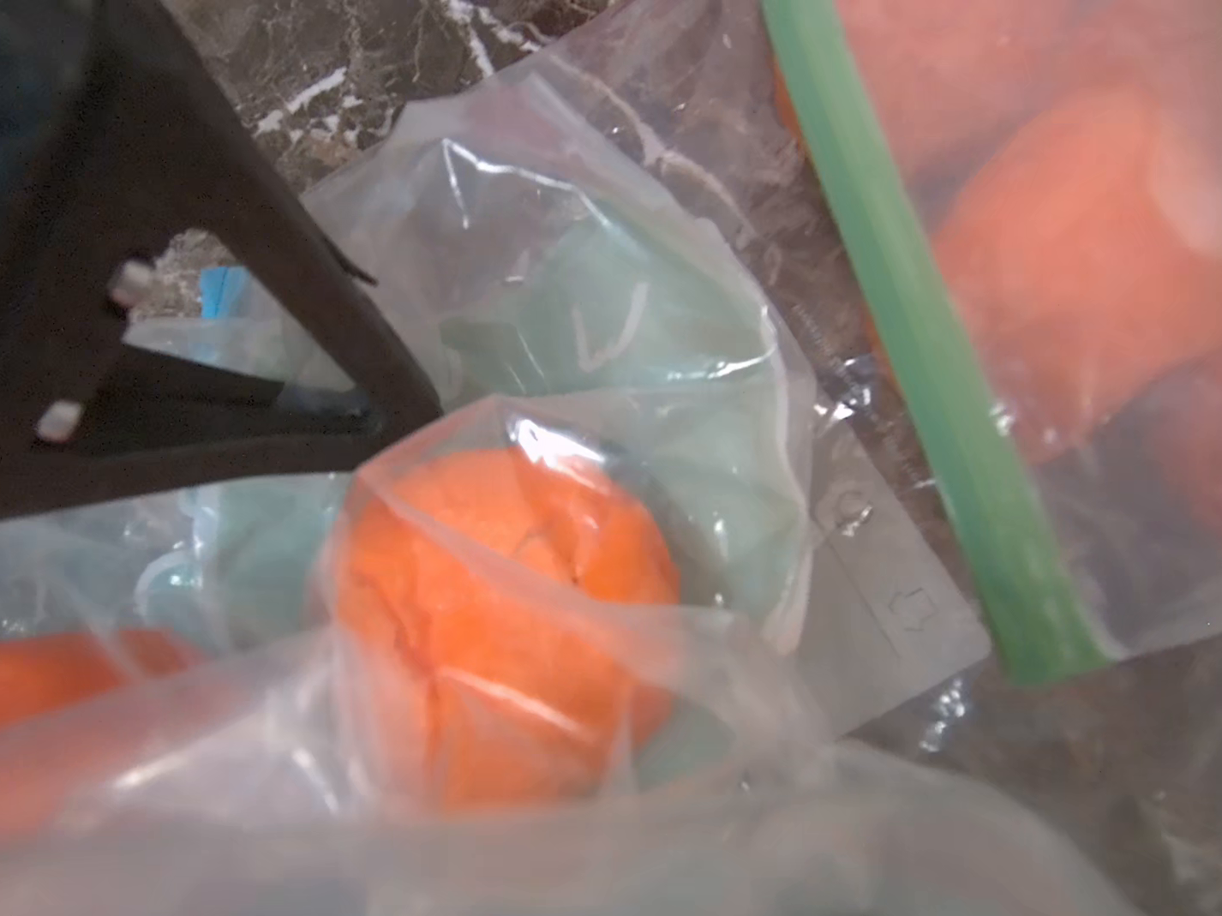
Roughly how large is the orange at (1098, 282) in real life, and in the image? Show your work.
Actual span ≈ 4.5 cm
Edges: (1004, 148), (1162, 373)
Span in the image = √((1162 - 1004)² + (373 - 148)²) = 275 px
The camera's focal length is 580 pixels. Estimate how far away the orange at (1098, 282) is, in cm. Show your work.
Depth = focal length × actual span / span in the image = 580 × 4.5 / 275 = 9.5 cm
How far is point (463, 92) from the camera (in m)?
0.21
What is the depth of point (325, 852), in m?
0.12
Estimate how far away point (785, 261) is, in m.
0.17
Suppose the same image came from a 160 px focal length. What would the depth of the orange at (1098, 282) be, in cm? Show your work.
Depth = focal length × actual span / span in the image = 160 × 4.5 / 275 = 2.6 cm
